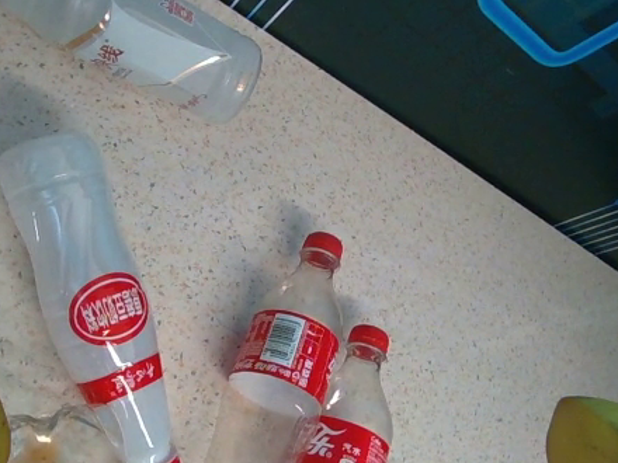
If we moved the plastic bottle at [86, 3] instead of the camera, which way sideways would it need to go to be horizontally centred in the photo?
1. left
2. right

2

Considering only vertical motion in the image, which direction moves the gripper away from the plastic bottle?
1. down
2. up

1

